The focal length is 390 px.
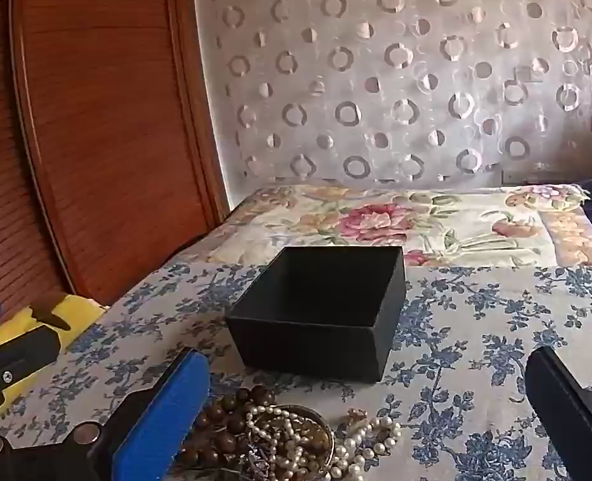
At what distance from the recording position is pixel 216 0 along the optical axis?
2099 millimetres

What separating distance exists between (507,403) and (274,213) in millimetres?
1272

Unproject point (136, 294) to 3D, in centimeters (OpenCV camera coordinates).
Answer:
(-23.3, 7.5, 52.4)

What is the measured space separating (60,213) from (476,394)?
103.5 cm

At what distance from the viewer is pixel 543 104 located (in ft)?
5.560

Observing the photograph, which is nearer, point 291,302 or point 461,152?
point 291,302

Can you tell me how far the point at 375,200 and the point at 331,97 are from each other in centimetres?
96.1

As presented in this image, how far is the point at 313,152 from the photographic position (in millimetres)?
2321

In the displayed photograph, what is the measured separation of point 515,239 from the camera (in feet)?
3.251

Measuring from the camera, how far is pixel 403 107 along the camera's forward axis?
2.024 m

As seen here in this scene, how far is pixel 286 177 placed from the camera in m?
2.454

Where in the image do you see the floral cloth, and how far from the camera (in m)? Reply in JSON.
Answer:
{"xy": [496, 386], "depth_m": 0.249}

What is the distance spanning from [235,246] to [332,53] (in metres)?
1.399

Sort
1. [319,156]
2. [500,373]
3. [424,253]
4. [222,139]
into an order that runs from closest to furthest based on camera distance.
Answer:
1. [500,373]
2. [424,253]
3. [319,156]
4. [222,139]

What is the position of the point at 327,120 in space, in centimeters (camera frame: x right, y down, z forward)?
(17.2, -70.5, 220.6)

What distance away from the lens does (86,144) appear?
0.986 m

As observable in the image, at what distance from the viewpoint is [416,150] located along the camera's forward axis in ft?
6.886

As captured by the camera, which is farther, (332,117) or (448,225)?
(332,117)
